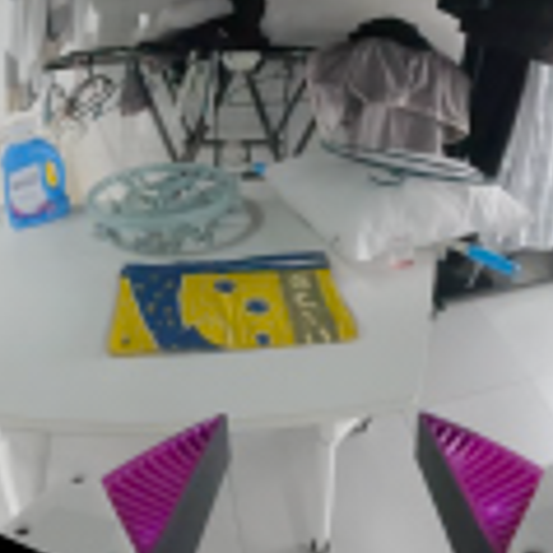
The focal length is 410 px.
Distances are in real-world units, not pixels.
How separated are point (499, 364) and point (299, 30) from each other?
1.780 m

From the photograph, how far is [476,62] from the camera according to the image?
1268 mm

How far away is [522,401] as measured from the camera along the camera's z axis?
4.566 feet

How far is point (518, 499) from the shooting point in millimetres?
83

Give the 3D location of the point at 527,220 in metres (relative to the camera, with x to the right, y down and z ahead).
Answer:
(0.598, -0.134, 0.838)

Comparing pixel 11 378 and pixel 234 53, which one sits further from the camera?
pixel 234 53

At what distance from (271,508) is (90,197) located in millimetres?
957

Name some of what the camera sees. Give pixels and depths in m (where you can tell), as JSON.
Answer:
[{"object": "crumpled pale cloth", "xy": [388, 216], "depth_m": 0.647}, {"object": "blue container", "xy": [25, 174], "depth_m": 0.721}, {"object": "round clear dish", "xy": [164, 202]}, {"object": "white table leg", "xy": [327, 467], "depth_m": 0.938}]

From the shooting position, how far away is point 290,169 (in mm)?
806

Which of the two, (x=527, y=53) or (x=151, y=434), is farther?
(x=527, y=53)

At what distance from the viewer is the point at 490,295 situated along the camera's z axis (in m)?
2.027

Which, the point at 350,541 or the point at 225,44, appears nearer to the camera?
the point at 350,541

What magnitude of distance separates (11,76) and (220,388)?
49.48 inches

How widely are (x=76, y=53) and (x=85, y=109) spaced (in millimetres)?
615

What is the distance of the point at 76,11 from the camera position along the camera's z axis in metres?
0.977

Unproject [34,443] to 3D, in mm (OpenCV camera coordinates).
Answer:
(-860, 575, 1133)

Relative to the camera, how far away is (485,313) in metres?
1.891

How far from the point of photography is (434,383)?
1.499 metres
